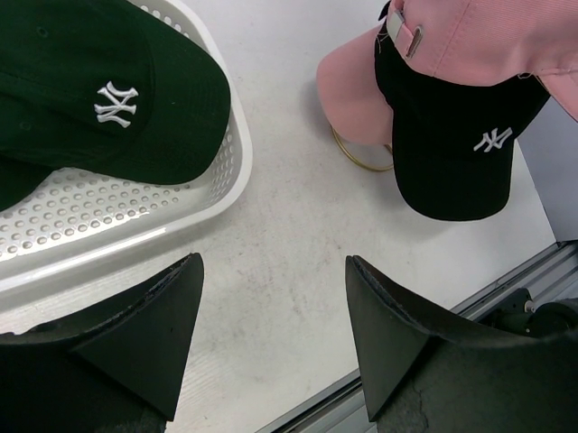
Query: If the dark green cap at pixel (x=109, y=94) were put where the pink cap at pixel (x=358, y=112) is and the pink cap at pixel (x=358, y=112) where the dark green cap at pixel (x=109, y=94) is, would the pink cap at pixel (x=358, y=112) be moving away from the camera?
Result: no
Query: Seen from the camera, would moving rightward make the gripper's sideways miss of the dark green cap at pixel (x=109, y=94) worse?
Result: yes
Query: Which has fewer pixel columns between it and the image's right edge: the pink cap at pixel (x=358, y=112) or the dark green cap at pixel (x=109, y=94)?
Result: the pink cap
